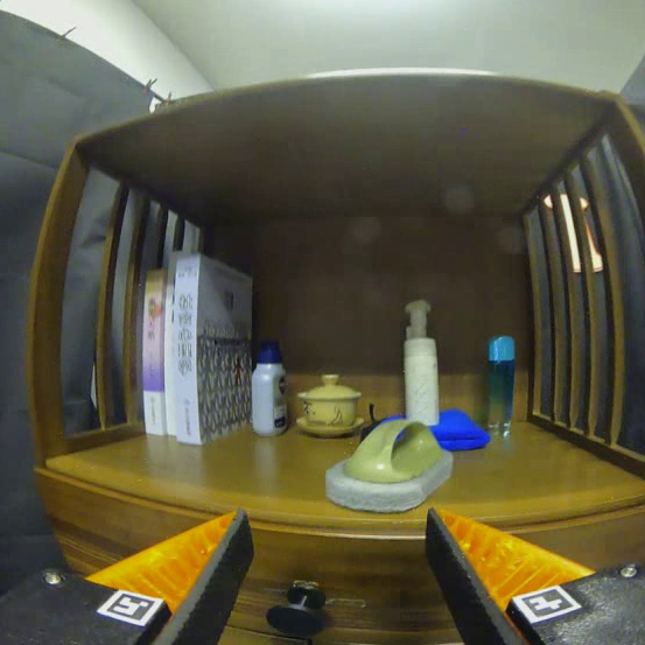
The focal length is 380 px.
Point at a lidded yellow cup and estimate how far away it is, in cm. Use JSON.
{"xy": [328, 406], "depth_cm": 45.9}
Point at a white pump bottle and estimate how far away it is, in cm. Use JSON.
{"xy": [420, 367], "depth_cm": 48.4}
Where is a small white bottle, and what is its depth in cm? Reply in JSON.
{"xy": [268, 391], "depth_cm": 46.6}
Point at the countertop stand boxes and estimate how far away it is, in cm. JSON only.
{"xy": [203, 350], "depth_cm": 42.6}
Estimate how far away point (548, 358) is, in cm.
48.7
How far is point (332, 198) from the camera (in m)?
0.501
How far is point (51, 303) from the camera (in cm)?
28.9
